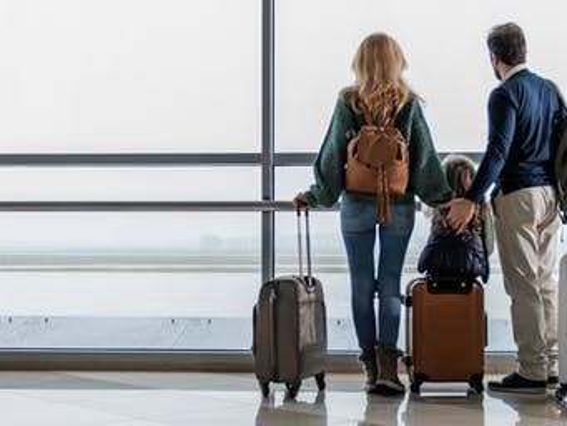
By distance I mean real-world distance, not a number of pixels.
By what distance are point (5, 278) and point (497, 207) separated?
2715 mm

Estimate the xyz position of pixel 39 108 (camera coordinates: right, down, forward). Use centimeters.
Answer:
(-119, -51, 553)

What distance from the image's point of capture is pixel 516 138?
4.32m

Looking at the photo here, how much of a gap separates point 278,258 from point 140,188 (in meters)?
0.73

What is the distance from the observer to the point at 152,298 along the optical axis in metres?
6.10

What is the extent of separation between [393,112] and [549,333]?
106 centimetres

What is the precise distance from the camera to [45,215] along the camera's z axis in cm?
551

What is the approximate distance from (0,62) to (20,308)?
125 cm

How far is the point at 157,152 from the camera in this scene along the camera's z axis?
17.2ft

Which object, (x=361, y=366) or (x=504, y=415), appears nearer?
(x=504, y=415)

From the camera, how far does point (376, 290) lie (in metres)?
4.38

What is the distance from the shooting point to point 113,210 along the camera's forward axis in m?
5.01

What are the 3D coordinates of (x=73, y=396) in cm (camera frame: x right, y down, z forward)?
(-81, 71, 436)

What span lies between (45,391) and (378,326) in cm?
134

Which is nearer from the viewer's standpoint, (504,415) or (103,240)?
(504,415)

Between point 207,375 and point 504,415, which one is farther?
point 207,375

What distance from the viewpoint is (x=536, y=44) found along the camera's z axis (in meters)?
5.32

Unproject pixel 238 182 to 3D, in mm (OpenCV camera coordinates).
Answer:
(-208, -143, 5251)

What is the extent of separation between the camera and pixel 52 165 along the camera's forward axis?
528 centimetres

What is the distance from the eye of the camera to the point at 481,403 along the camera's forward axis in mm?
4115

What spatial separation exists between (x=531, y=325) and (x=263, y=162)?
4.74 feet

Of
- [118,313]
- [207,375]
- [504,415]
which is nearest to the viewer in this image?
[504,415]

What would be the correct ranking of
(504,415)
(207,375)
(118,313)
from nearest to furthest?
(504,415)
(207,375)
(118,313)
